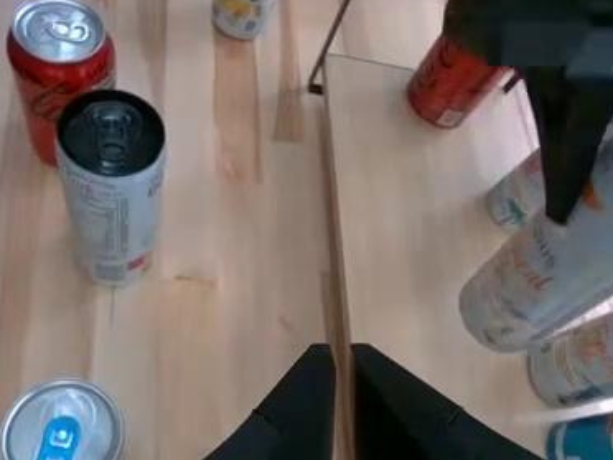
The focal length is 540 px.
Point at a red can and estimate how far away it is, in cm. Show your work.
Pixel: (455, 79)
Edge pixels: (422, 64), (479, 101)
Apparent size = √((479 - 422)² + (101 - 64)²) = 68 px
Actual size ≈ 5.8 cm
Distance from the camera = focal length × actual size / apparent size = 540 × 5.8 / 68 = 46.1 cm
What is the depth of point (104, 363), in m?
0.381
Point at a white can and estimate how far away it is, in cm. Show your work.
Pixel: (111, 149)
Edge pixels: (63, 187), (160, 187)
Apparent size = 160 - 63 = 97 px
Actual size ≈ 5.1 cm
Distance from the camera = focal length × actual size / apparent size = 540 × 5.1 / 97 = 28.4 cm
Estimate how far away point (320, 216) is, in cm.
47.9
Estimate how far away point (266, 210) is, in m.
0.467
